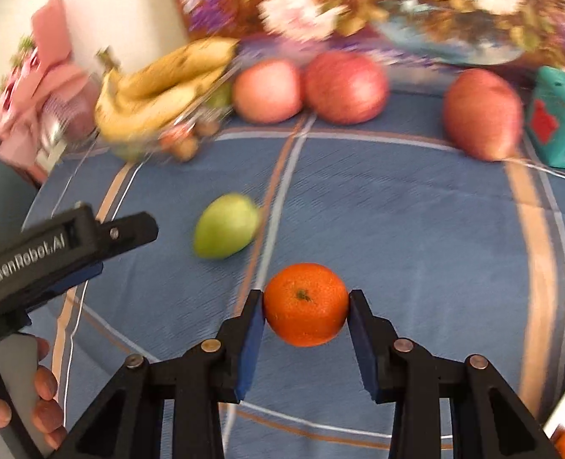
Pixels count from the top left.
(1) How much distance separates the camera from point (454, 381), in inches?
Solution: 2.3
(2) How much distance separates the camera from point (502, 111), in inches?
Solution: 5.1
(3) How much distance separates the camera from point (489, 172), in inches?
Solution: 6.4
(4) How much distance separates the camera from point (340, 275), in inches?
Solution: 6.4
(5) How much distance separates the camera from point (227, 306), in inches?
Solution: 6.9
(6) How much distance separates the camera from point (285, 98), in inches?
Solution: 8.8
